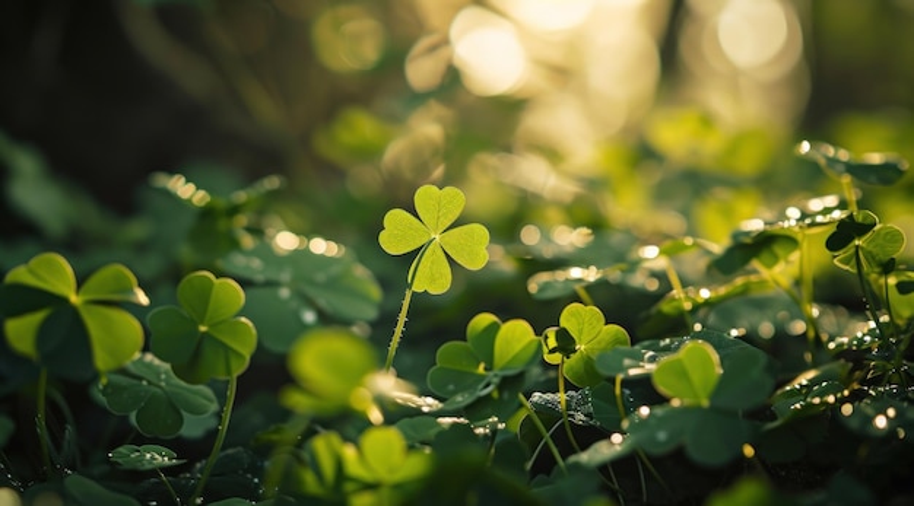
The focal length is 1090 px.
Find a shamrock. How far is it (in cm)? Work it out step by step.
Position in the image: (434, 238)
Opposite edges: (400, 209), (469, 269)
Size in pixels = sqrt((469 - 400)^2 + (269 - 209)^2) = 91 px
Actual size: about 2.3 cm
Depth = focal length * actual size / size in pixels = 1090 * 2.3 / 91 = 27.5 cm
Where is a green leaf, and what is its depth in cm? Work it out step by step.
Position in the image: (304, 287)
Opposite edges: (227, 273), (380, 301)
Size in pixels = sqrt((380 - 227)^2 + (301 - 273)^2) = 156 px
Actual size: about 5.0 cm
Depth = focal length * actual size / size in pixels = 1090 * 5.0 / 156 = 34.9 cm
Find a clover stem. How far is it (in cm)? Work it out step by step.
Position in the image: (808, 296)
Opposite edges: (802, 229), (811, 363)
Size in pixels = sqrt((811 - 802)^2 + (363 - 229)^2) = 134 px
Actual size: about 3.7 cm
Depth = focal length * actual size / size in pixels = 1090 * 3.7 / 134 = 30.1 cm
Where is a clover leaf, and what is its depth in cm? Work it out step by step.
Position in the image: (155, 397)
Opposite edges: (101, 385), (212, 411)
Size in pixels = sqrt((212 - 101)^2 + (411 - 385)^2) = 114 px
Actual size: about 2.9 cm
Depth = focal length * actual size / size in pixels = 1090 * 2.9 / 114 = 27.7 cm
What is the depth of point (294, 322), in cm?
32.9
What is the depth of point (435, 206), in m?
0.271
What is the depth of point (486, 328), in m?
0.259
